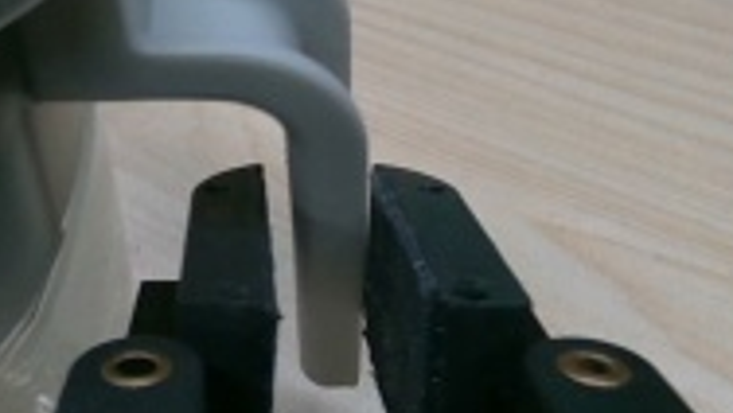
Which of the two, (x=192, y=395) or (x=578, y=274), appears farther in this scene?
(x=578, y=274)

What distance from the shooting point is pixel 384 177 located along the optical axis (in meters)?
0.105

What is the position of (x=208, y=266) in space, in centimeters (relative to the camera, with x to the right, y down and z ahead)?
(-1.6, 0.6, 8.3)

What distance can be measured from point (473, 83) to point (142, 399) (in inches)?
6.33

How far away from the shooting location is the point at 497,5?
0.235m

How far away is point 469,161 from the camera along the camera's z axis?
19.8 cm

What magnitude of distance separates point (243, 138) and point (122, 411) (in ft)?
0.439

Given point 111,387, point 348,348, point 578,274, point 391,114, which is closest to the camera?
point 111,387

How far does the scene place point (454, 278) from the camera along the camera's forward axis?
8.2cm

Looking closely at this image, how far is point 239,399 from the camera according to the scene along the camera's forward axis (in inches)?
3.05

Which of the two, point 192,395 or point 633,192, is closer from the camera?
point 192,395

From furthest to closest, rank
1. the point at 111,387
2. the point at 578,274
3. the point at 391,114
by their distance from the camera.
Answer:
1. the point at 391,114
2. the point at 578,274
3. the point at 111,387

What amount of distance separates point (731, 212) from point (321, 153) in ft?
0.449

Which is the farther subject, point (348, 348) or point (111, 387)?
point (348, 348)

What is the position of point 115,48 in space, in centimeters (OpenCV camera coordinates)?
(-2.3, -1.4, 7.3)

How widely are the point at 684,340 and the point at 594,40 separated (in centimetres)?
8.8

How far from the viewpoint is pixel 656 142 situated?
0.208 meters

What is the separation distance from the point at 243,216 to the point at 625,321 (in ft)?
0.348

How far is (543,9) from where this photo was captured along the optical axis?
236 millimetres

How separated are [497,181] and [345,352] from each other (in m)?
0.089

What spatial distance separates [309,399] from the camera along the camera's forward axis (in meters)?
0.156

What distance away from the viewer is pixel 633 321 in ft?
0.577

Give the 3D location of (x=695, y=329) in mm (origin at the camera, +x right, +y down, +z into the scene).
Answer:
(63, 24, 177)
